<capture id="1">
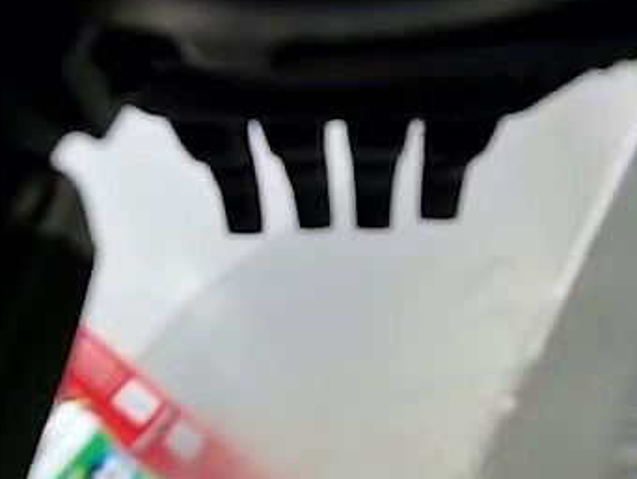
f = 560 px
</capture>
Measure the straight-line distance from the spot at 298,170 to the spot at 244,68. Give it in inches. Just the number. 2.9
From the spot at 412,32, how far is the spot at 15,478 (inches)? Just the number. 2.6
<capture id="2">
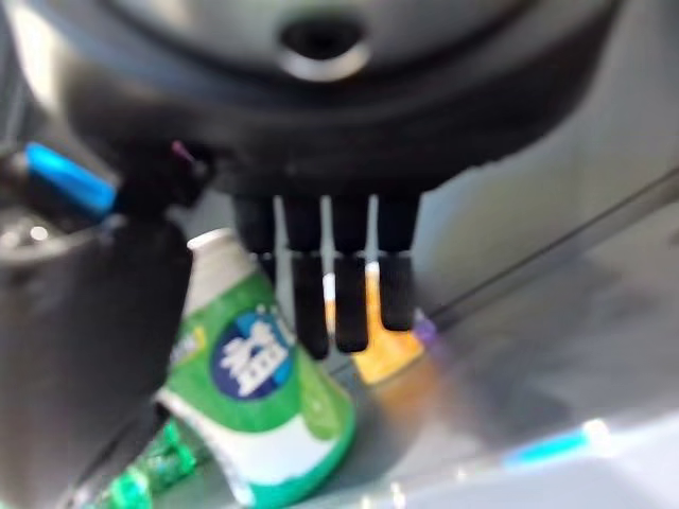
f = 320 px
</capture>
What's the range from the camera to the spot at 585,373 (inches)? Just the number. 2.8
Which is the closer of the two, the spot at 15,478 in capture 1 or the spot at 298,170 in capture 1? spot at 15,478 in capture 1
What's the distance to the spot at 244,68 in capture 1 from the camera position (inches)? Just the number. 2.7
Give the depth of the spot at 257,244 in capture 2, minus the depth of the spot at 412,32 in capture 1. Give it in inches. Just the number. 2.7
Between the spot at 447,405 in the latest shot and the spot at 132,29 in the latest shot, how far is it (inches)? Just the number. 4.6
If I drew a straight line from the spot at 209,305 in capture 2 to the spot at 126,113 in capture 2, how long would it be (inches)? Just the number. 2.0
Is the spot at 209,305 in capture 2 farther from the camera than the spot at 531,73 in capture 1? yes
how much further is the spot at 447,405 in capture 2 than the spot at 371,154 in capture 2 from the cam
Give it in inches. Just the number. 1.7
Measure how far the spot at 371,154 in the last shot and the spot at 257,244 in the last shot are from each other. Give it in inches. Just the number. 3.1
